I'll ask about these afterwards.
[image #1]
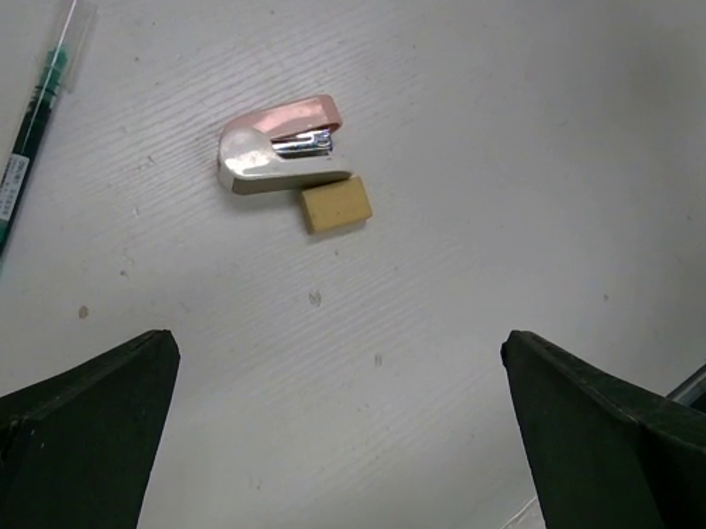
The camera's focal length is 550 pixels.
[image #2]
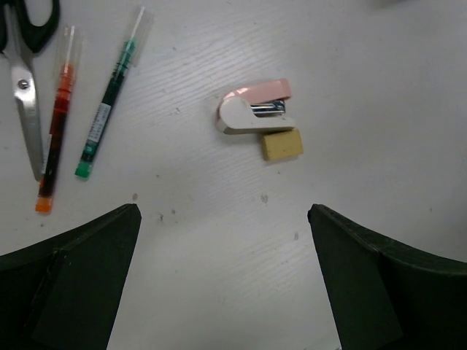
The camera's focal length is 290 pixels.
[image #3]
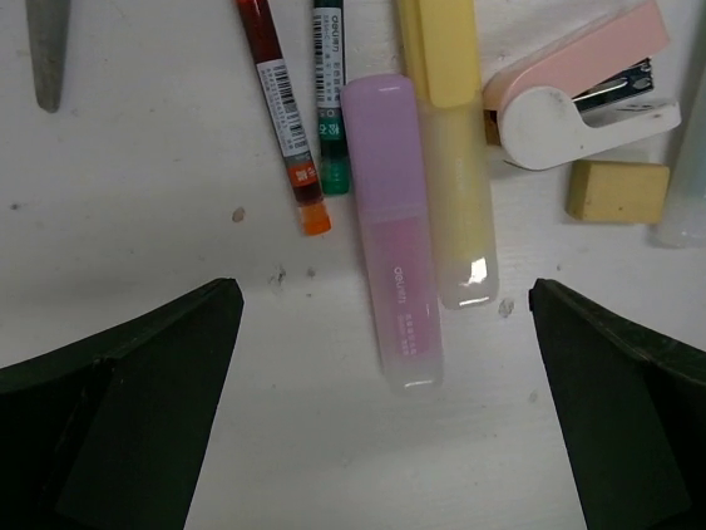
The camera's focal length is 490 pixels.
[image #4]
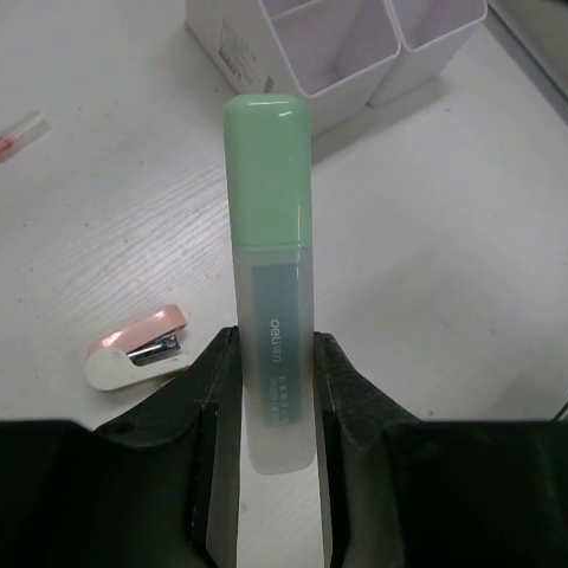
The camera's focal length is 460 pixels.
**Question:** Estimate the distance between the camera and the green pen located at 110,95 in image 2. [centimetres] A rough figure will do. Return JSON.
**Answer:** {"estimate_cm": 22}

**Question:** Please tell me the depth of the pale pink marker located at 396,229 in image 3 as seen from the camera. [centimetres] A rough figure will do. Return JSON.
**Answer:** {"estimate_cm": 17}

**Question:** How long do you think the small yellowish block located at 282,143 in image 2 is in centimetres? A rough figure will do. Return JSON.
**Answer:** {"estimate_cm": 4}

